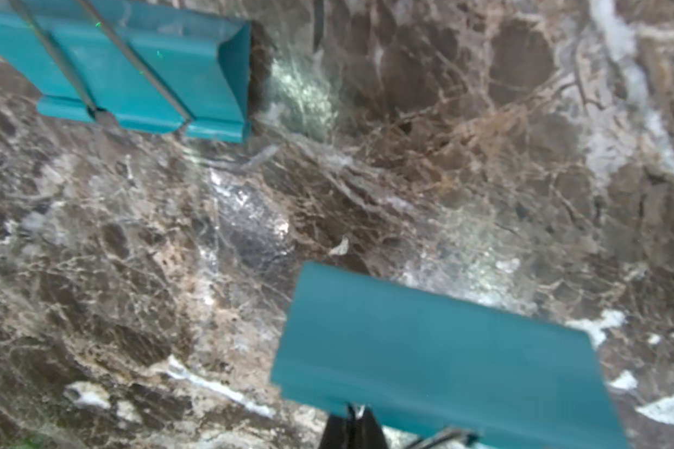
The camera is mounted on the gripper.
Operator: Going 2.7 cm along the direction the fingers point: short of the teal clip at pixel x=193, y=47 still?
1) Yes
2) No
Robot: 2
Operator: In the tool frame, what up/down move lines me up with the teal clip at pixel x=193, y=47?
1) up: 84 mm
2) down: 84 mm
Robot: 1
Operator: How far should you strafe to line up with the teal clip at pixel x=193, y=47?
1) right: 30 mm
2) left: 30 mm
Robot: 2
